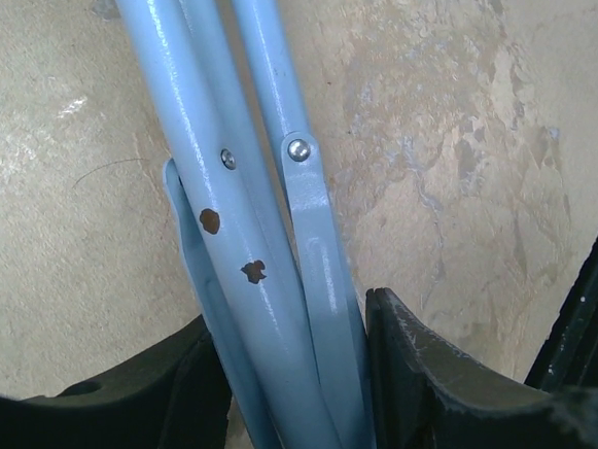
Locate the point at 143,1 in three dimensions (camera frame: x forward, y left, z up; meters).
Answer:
(0.095, 0.032, 0.047)

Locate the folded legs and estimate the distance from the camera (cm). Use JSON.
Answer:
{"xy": [287, 313], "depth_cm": 10.4}

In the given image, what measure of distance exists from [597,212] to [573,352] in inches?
3.55

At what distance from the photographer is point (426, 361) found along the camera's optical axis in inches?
3.28

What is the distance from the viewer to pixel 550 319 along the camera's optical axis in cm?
22.2

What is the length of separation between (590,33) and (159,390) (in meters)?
0.35

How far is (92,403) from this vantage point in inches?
2.61

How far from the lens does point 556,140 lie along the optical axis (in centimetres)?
25.4

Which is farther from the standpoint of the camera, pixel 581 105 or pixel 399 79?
pixel 581 105

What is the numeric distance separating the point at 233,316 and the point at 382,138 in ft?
0.44

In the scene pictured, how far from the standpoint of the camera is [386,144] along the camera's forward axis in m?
0.21

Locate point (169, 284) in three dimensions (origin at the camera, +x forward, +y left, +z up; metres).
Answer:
(0.163, 0.046, -0.022)

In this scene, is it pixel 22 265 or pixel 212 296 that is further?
pixel 22 265

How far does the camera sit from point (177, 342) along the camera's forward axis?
0.10 m

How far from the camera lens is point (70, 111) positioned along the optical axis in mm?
164

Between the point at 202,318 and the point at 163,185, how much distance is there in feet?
0.23

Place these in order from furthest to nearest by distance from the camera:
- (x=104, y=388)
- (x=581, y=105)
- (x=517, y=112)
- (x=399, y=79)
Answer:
(x=581, y=105)
(x=517, y=112)
(x=399, y=79)
(x=104, y=388)

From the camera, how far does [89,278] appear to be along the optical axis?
0.508 ft
